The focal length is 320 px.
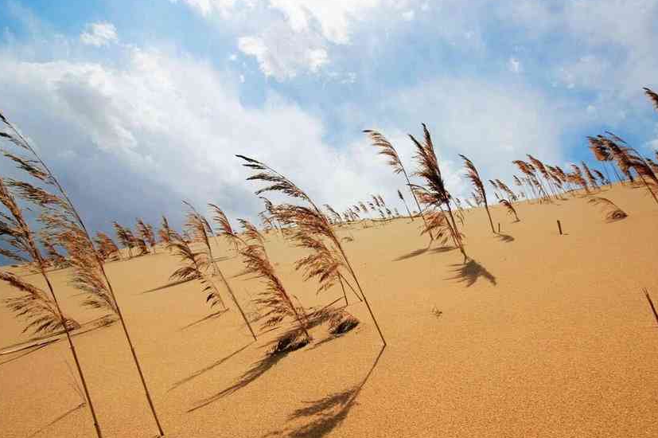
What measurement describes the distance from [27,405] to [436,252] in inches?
315

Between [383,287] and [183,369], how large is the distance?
3674 mm

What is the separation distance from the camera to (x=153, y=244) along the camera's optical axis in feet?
61.0

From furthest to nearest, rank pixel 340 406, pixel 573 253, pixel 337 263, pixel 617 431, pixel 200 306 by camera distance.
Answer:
pixel 200 306
pixel 573 253
pixel 337 263
pixel 340 406
pixel 617 431

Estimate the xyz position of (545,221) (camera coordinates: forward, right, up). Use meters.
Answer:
(9.42, 6.19, -0.10)

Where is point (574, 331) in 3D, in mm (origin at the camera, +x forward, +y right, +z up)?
(3147, 2345, -1086)

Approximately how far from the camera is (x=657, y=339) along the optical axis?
277 centimetres

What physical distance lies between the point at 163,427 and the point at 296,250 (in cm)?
1179

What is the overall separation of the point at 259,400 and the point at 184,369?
170 centimetres

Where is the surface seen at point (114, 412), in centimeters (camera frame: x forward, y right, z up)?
(343, -234, -212)

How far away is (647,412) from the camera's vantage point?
2033mm

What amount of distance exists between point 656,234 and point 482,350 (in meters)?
5.38

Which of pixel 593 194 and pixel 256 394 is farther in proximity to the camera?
pixel 593 194

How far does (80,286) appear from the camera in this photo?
13.6 ft

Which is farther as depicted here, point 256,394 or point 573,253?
point 573,253

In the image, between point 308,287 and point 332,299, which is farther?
point 308,287

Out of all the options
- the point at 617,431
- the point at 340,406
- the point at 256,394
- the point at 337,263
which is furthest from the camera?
the point at 337,263

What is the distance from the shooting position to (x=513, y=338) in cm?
327

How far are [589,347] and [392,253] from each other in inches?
264

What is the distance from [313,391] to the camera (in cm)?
310

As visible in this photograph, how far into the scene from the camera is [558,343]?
298 centimetres

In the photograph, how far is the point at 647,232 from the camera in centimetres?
628

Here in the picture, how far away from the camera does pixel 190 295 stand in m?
8.57
